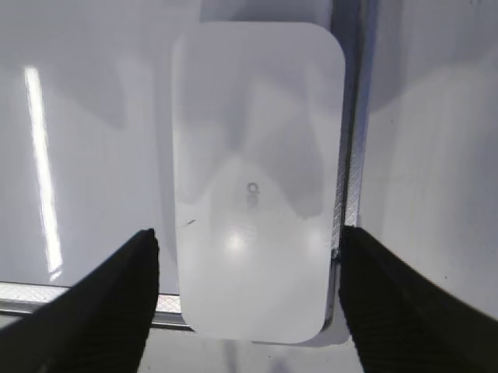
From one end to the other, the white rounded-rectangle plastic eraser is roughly 12.7 cm.
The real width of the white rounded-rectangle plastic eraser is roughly 6.0 cm.
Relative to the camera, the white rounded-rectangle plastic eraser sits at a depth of 13.5 cm.
